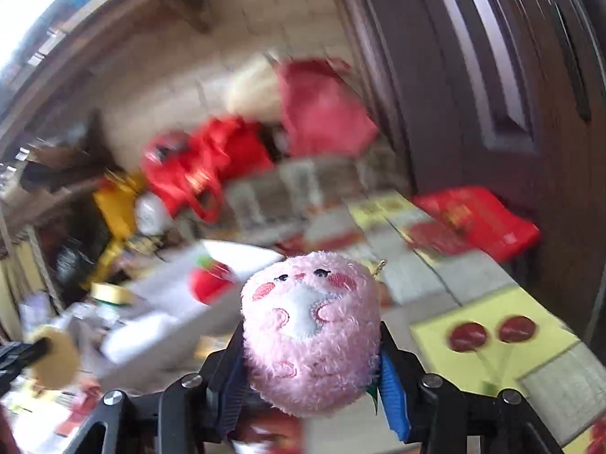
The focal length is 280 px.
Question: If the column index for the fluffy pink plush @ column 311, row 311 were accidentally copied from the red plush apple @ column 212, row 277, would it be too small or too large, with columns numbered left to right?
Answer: too small

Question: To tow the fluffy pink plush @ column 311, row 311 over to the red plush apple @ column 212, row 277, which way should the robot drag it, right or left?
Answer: left

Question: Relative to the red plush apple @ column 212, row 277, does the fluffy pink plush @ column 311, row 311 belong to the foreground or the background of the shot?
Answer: the foreground

